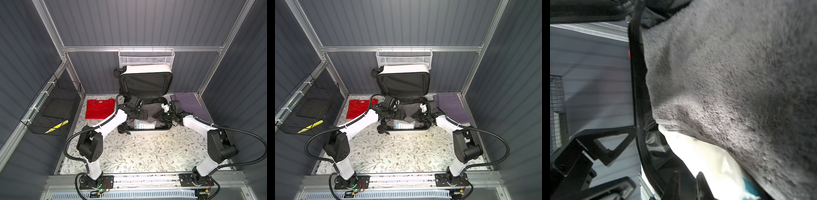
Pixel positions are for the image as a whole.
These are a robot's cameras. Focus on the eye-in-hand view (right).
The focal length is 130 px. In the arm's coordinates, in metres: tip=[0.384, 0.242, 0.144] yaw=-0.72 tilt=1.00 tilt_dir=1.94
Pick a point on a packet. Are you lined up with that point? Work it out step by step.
Packet: at (709, 162)
Where the gripper would land if lowered straight down: (736, 155)
Error right in the image: about -0.027 m
Error up in the image: about -0.015 m
Image right, in the arm's axes = (cos(yaw), sin(yaw)) = (cos(-0.72), sin(-0.72)) = (0.752, -0.659)
Image up, in the arm's axes = (-sin(yaw), cos(yaw)) = (0.659, 0.752)
Move = error right * image right + error up * image up = -0.027 * (0.752, -0.659) + (-0.015) * (0.659, 0.752) = (-0.030, 0.007) m
Goal = tip + move = (0.384, 0.242) + (-0.030, 0.007) = (0.354, 0.249) m
Distance to move = sqrt((-0.030)^2 + 0.007^2) = 0.031 m
Lined up (within 0.02 m)? 0.031 >= 0.02, so no
